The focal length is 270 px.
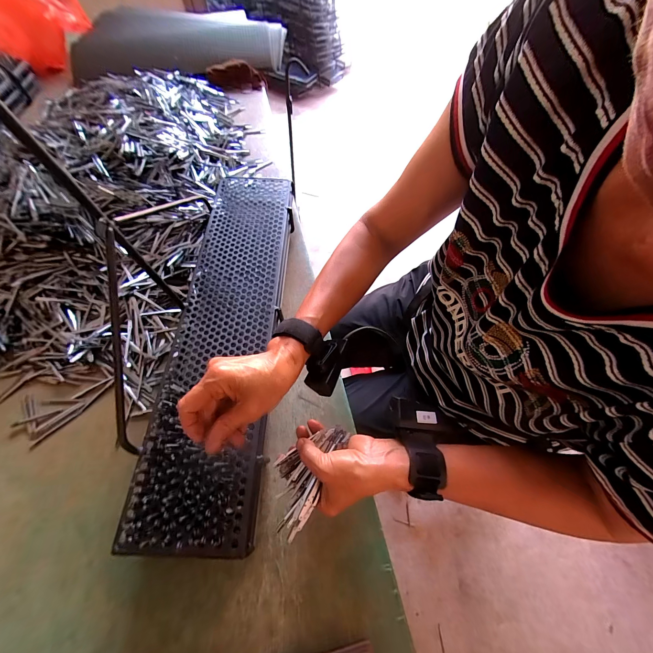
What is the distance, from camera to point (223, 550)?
295 mm

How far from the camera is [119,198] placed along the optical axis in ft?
1.583

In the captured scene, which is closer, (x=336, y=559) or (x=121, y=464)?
(x=336, y=559)

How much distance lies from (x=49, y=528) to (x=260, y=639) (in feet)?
0.995

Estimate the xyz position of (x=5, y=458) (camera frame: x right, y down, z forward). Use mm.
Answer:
(-456, 188, 390)

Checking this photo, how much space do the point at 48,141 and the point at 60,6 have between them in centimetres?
63.0

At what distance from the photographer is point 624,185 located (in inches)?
5.84

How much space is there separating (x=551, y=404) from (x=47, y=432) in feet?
2.097

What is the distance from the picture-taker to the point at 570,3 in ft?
0.489

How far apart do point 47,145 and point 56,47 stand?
1.946 feet

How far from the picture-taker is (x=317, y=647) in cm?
30.7

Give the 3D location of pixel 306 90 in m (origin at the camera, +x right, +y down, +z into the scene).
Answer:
(-0.118, -1.373, 1.597)

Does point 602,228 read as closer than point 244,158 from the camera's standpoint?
Yes

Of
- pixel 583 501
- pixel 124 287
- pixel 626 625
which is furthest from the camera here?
pixel 626 625

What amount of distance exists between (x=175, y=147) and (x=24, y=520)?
671 millimetres

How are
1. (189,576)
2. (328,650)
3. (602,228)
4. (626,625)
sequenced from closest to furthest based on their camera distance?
(602,228) < (328,650) < (189,576) < (626,625)

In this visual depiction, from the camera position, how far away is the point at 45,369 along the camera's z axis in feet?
1.448

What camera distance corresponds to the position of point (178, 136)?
60.5 cm

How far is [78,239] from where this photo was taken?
0.468 meters

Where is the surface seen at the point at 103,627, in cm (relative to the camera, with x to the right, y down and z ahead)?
(-25.6, 34.7, 31.6)

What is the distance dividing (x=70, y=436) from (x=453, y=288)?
56.7 centimetres

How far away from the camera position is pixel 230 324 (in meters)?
0.414

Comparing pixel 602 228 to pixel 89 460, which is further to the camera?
pixel 89 460
